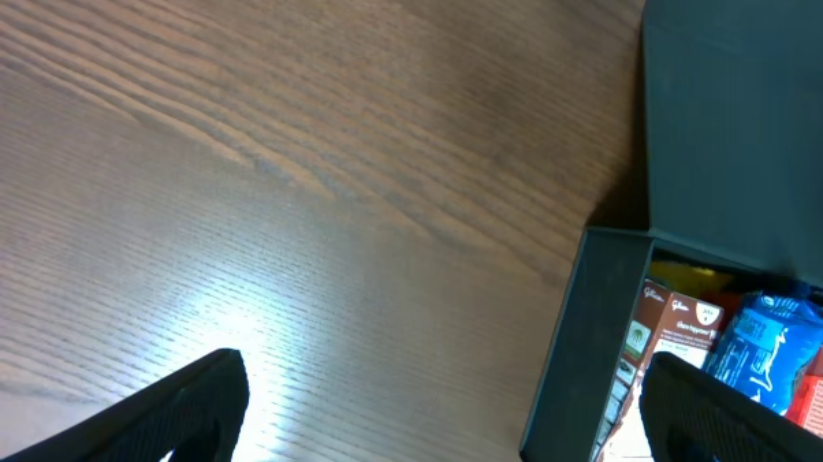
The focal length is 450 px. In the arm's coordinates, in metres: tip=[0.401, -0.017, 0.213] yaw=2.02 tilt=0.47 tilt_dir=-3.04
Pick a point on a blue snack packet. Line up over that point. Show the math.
Blue snack packet: pixel (775, 332)
Spot straight below the gripper: (385, 257)
Error right in the image ≈ 0.227 m
Error up in the image ≈ -0.036 m
Image right, in the arm's axes = (cos(yaw), sin(yaw)) = (cos(2.02), sin(2.02)) = (-0.434, 0.901)
Image up, in the arm's axes = (-sin(yaw), cos(yaw)) = (-0.901, -0.434)
Move = error right × image right + error up × image up = 0.227 × (-0.434, 0.901) + (-0.036) × (-0.901, -0.434) = (-0.066, 0.220) m
Goal = tip + move = (0.401, -0.017) + (-0.066, 0.220) = (0.335, 0.203) m
Length of the move = √((-0.066)² + 0.220²) = 0.230 m
Lined up already (within 0.02 m)? 0.230 ≥ 0.02, so no
